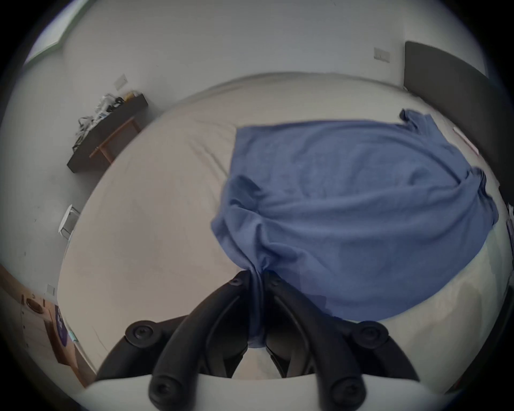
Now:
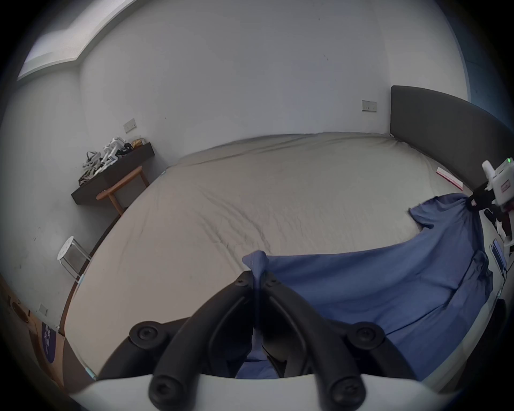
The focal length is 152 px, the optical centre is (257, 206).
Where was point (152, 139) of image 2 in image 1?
[145, 90]
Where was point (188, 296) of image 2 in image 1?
[161, 216]
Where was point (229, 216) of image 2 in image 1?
[219, 132]
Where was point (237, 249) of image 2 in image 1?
[224, 158]
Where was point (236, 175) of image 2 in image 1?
[232, 102]
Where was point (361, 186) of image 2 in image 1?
[373, 112]
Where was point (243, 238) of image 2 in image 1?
[232, 147]
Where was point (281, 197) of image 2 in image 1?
[280, 112]
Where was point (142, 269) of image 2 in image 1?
[122, 201]
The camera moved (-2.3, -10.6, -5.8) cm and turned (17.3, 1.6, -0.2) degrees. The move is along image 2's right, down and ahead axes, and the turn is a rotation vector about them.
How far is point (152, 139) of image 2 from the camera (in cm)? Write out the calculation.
In image 1: (145, 90)
Lens distortion: too large to triangulate
Estimated depth: about 110.0 cm
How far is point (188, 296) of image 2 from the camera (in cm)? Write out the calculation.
In image 1: (161, 216)
Lens distortion: too large to triangulate
Estimated depth: about 25.7 cm
